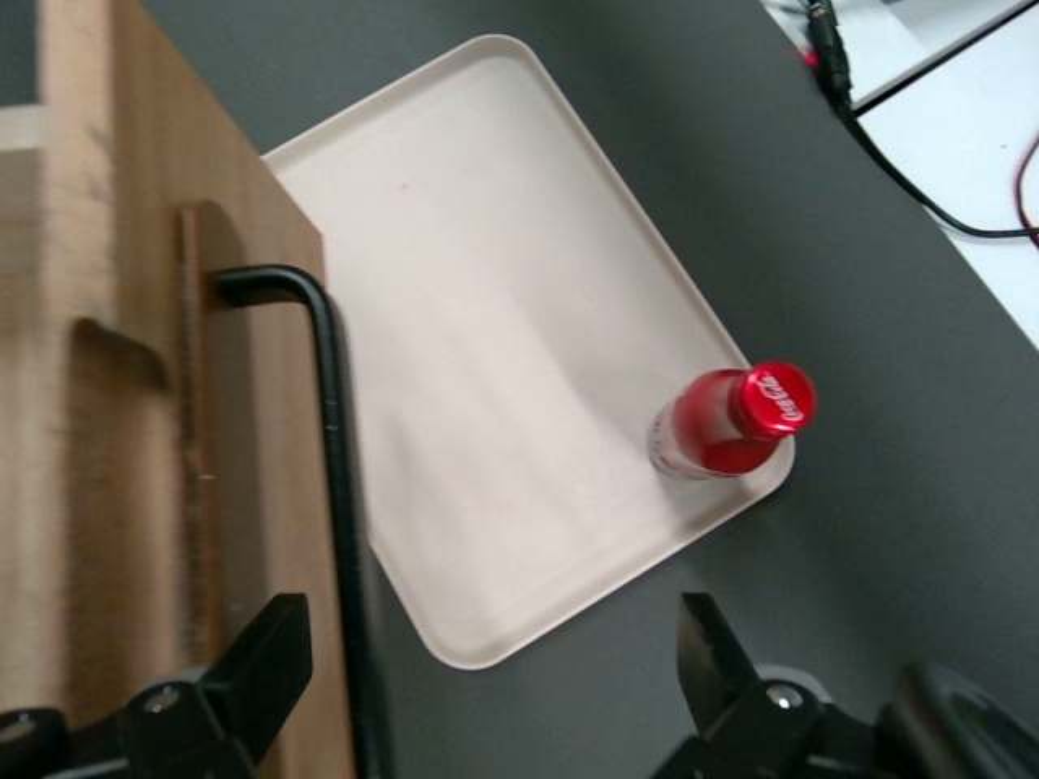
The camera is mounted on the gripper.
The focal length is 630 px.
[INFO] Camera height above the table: 42.0 cm
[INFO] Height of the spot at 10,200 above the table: 21.5 cm
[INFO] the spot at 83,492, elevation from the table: 30.2 cm
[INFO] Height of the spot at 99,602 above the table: 29.9 cm
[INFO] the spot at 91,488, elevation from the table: 30.0 cm
